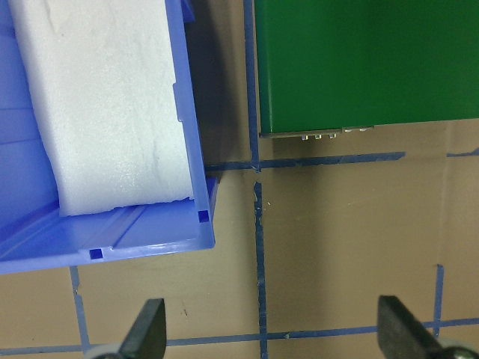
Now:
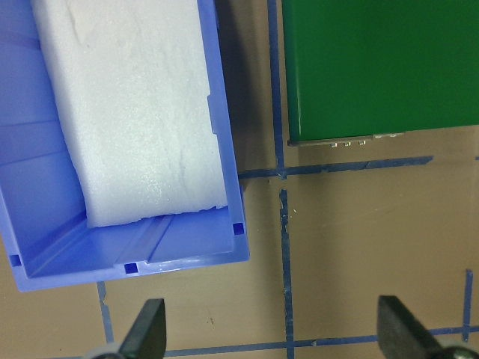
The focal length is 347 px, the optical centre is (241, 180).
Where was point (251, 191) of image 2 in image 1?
[225, 183]
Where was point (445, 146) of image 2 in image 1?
[417, 142]
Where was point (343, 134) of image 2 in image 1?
[313, 127]
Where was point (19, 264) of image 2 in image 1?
out of view
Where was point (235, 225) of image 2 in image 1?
[200, 212]
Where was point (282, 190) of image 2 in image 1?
[256, 183]
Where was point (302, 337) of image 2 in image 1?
[276, 330]
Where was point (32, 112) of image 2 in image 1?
[4, 98]
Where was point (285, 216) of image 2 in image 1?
[259, 209]
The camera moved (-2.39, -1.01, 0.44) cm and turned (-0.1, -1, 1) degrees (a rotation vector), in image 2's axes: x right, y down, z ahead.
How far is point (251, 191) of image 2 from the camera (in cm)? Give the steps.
Same point in image 1: (225, 183)
Lens distortion: small
With the camera's turn undone = (225, 183) rotated by (0.1, 1, -1) degrees = (231, 183)
Shift in x = 231 − 251 = -20 px
Pixels from centre = 231 − 241 = -10 px
Depth = (focal length × move right − pixels from centre × move ahead) / shift = (347 × (-2.39) − (-10) × 0.44) / (-20) = (-829.33 − (-4.4)) / (-20) = -824.93 / (-20) = 41.2 cm
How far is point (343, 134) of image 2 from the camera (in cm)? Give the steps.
Same point in image 1: (313, 127)
Lens distortion: small
With the camera's turn undone = (313, 127) rotated by (0.1, 1, -1) degrees = (318, 125)
Shift in x = 318 − 343 = -25 px
Pixels from centre = 318 − 241 = 77 px
Depth = (focal length × move right − pixels from centre × move ahead) / shift = (347 × (-2.39) − 77 × 0.44) / (-25) = (-829.33 − 33.88) / (-25) = -863.21 / (-25) = 34.5 cm
